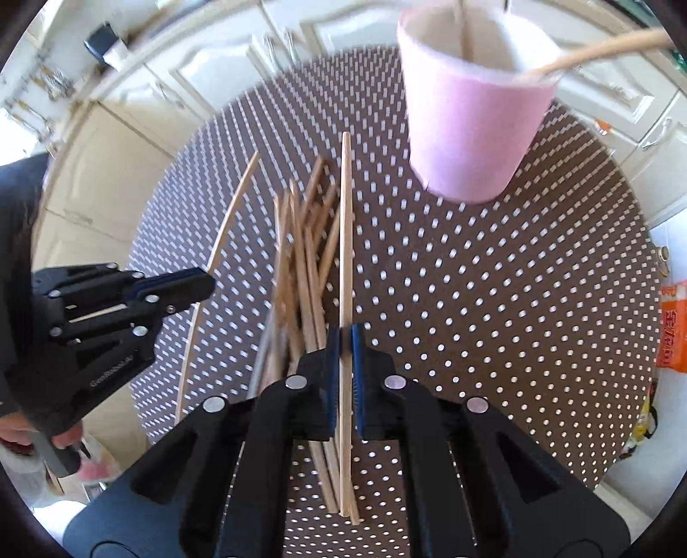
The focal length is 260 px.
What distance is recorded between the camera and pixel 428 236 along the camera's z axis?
16.0 cm

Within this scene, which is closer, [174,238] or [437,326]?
[437,326]

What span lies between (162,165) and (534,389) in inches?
52.90

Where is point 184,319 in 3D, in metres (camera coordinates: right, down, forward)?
(-0.136, 0.047, 0.191)

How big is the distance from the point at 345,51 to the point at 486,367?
1.055ft

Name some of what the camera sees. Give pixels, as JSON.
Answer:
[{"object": "pink cup", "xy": [472, 128]}, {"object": "orange package", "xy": [671, 326]}]

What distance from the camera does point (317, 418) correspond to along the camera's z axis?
68 mm

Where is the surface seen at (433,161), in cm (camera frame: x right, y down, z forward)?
(5.0, -5.8, 13.5)

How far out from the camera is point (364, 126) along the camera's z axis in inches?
7.53

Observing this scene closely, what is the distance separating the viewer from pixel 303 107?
0.213m

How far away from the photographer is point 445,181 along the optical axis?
146 mm

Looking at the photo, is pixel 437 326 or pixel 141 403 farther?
pixel 141 403

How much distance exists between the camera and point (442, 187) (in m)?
0.156

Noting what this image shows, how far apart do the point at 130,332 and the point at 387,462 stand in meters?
0.166

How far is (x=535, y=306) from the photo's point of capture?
0.133 metres

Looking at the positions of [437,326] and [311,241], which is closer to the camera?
[437,326]

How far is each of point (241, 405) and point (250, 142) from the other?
0.731ft

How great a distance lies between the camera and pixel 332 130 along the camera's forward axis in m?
0.197
